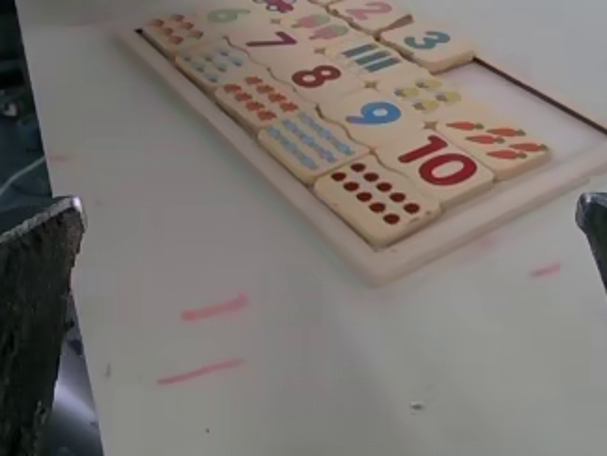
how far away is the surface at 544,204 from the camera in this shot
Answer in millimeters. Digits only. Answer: 249
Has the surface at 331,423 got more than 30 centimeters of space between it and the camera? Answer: No
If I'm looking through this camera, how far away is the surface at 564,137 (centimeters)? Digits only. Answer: 27.4
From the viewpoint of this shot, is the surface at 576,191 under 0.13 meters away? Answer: No
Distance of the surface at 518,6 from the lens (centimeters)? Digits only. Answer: 36.0
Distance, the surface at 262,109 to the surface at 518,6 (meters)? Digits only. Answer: 0.159
